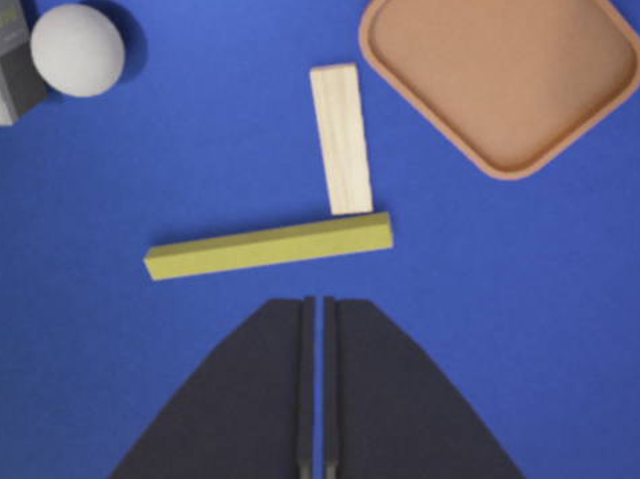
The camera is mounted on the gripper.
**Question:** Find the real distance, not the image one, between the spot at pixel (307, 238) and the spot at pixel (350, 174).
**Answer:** Approximately 4 cm

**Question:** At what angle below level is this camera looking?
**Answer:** Approximately 57°

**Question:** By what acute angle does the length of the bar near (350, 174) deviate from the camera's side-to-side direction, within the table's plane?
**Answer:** Approximately 81°

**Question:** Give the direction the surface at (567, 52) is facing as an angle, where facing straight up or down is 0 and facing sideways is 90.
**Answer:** Approximately 0°

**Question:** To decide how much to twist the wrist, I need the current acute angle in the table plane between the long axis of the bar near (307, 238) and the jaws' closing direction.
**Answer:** Approximately 14°

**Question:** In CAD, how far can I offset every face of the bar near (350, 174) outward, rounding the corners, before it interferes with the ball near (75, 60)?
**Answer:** Approximately 9 cm

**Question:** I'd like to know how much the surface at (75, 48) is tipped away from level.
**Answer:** Approximately 30°

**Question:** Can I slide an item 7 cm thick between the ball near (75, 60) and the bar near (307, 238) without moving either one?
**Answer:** Yes

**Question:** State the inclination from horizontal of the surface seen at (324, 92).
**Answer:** Approximately 0°

